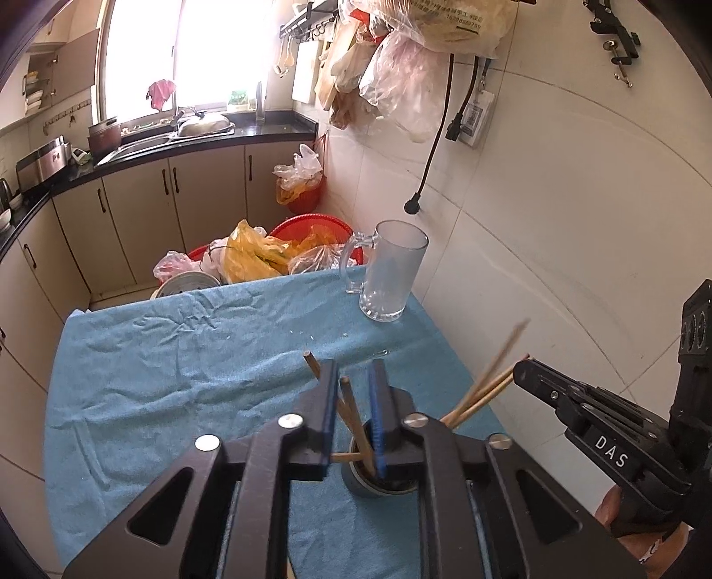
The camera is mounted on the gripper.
**Question:** I'd like the distance from the camera to the spot at (283, 103).
A. 822 mm
B. 1339 mm
**Answer:** B.

**Question:** How far away from the viewer does the spot at (186, 401) sit?
A. 168 mm
B. 292 mm
**Answer:** B.

**Question:** Which is further off, the spot at (194, 408) or the spot at (243, 131)?
A. the spot at (194, 408)
B. the spot at (243, 131)
**Answer:** B.

